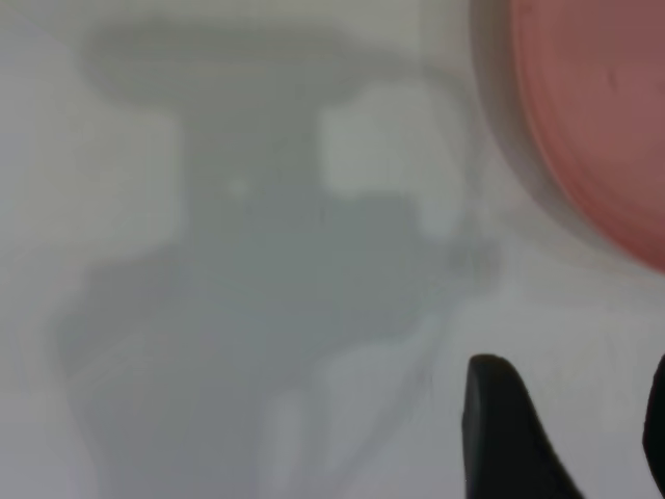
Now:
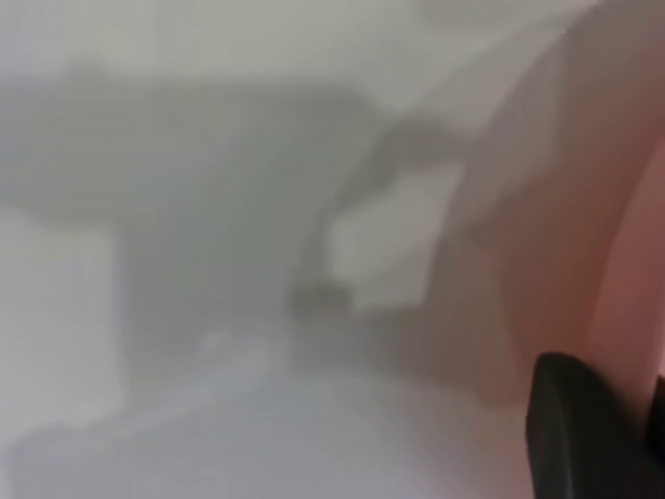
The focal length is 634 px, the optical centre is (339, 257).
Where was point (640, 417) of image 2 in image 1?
on the gripper
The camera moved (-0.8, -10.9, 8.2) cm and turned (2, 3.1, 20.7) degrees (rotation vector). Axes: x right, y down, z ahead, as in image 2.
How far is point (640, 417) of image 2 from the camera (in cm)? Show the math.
Match in image 1: it moves with the camera, so can't triangulate
Estimated depth ≈ 10.2 cm
